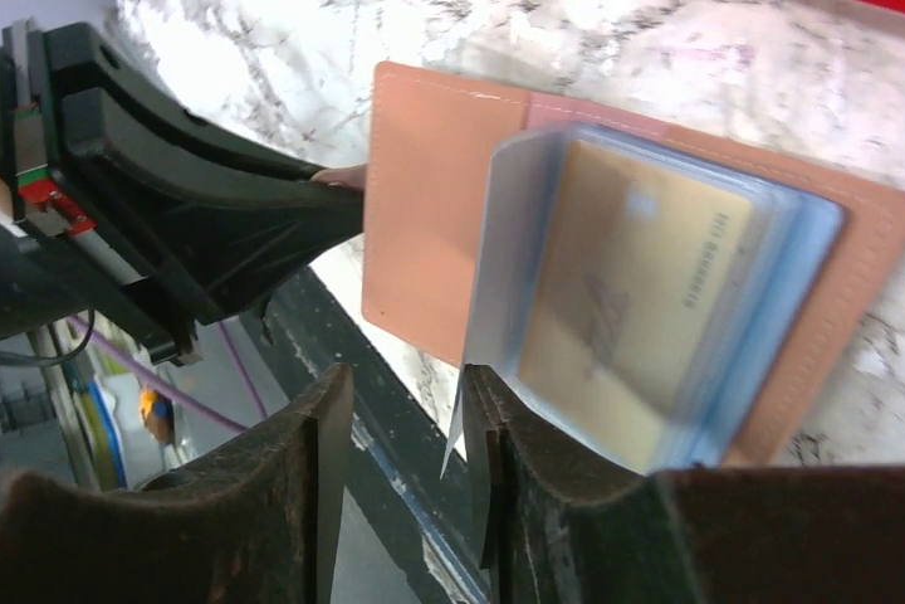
the gold card at pixel x=646, y=229 depth (centimeters): 14.3
the gold card at pixel x=646, y=229 side relative to gripper (left/right): right
